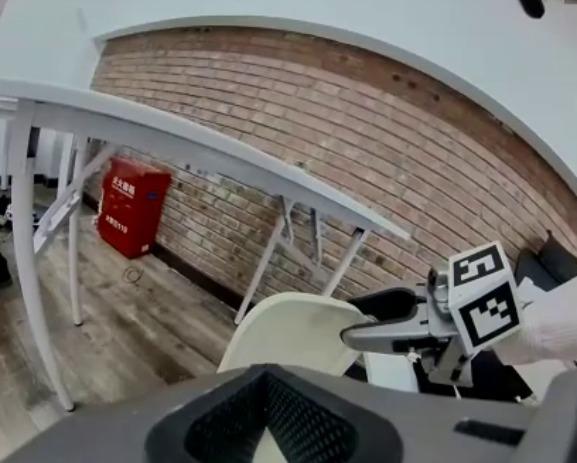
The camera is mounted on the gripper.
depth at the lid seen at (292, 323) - 24.0 cm
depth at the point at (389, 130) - 85.3 cm
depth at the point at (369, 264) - 92.9 cm
